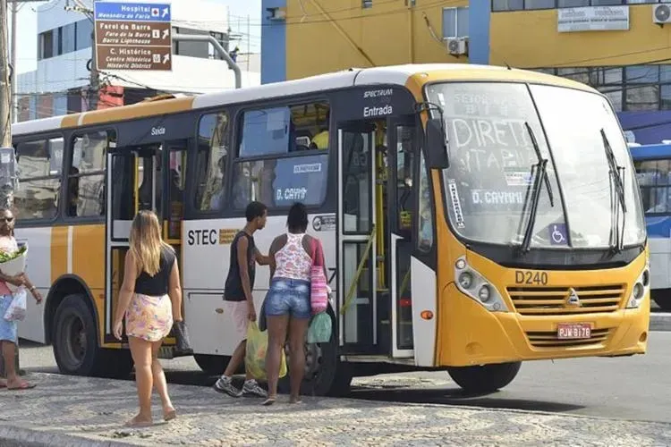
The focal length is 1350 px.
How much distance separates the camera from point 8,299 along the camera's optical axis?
13.0 metres

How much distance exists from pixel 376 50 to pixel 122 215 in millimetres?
24020

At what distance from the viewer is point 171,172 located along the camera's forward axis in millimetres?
14516

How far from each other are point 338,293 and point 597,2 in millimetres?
25232

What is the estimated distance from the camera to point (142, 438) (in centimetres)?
954

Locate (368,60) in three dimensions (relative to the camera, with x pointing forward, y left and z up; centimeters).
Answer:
(3850, -93, 464)

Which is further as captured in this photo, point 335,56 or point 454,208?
point 335,56

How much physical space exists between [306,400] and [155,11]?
23.6m

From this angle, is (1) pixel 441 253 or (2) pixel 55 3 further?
(2) pixel 55 3

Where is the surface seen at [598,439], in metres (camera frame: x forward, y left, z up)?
(9.05, -1.75, -1.44)

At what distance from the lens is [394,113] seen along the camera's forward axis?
11820 mm

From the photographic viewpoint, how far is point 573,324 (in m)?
11.4

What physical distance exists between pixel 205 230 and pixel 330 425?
4413 mm

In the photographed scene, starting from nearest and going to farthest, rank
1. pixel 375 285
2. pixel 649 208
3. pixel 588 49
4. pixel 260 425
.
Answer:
1. pixel 260 425
2. pixel 375 285
3. pixel 649 208
4. pixel 588 49

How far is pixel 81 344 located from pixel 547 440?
784 centimetres

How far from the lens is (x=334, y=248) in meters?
12.2

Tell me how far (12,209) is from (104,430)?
703 centimetres

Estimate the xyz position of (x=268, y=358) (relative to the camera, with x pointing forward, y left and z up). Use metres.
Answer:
(11.48, 0.57, -1.15)

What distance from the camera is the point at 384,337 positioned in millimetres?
11992

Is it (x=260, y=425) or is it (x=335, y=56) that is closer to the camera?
(x=260, y=425)

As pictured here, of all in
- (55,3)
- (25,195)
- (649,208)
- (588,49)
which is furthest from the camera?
(55,3)

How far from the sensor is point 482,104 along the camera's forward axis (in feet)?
38.5

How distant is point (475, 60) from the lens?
37.0 m
